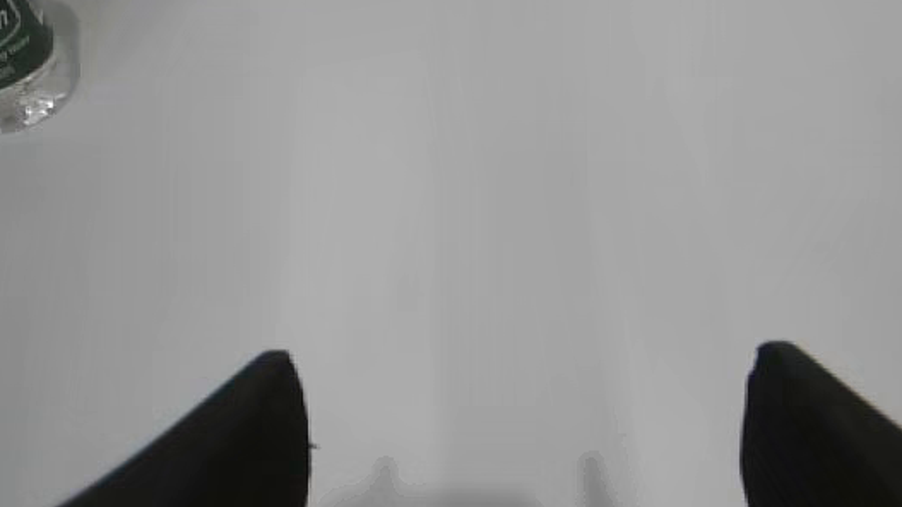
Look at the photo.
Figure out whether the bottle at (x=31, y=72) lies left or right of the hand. Left
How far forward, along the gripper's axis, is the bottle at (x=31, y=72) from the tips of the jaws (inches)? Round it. 9 inches
